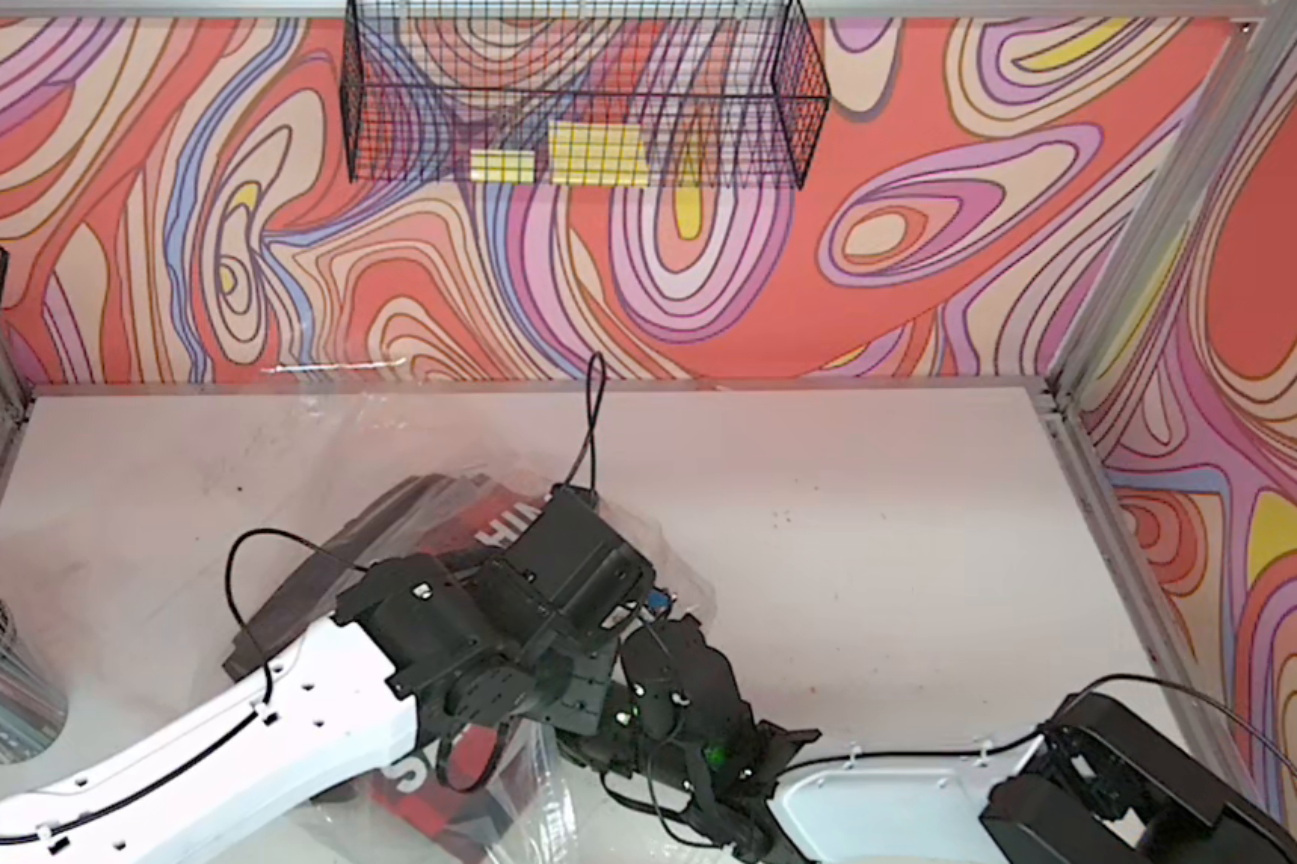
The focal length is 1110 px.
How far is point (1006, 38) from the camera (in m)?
0.978
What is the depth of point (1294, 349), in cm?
92.1
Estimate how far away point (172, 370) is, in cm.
125.4
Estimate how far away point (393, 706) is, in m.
0.491
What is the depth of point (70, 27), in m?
0.957
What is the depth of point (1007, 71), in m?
0.999
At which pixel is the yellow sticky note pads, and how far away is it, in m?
(574, 159), 0.847 m
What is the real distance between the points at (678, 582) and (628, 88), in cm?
46.6
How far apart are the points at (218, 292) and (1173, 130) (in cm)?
94.9
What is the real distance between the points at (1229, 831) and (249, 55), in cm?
91.2
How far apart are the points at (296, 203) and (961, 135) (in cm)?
64.1
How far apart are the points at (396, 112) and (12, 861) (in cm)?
78.0
